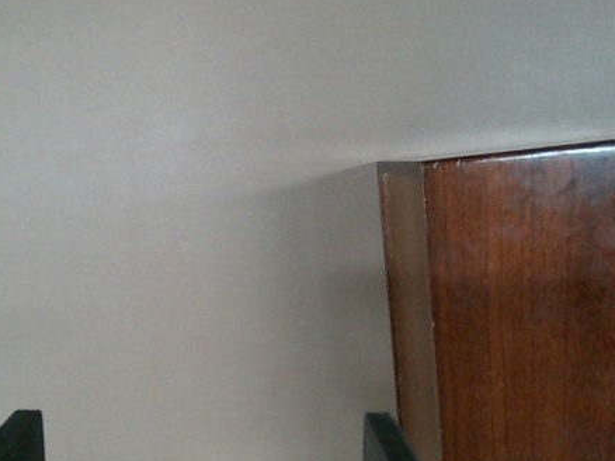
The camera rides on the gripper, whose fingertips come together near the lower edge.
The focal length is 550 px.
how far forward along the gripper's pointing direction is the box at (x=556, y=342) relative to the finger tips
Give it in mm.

208

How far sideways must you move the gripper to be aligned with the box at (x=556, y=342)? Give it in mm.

231 right

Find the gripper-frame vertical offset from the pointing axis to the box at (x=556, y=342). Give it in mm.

30 down

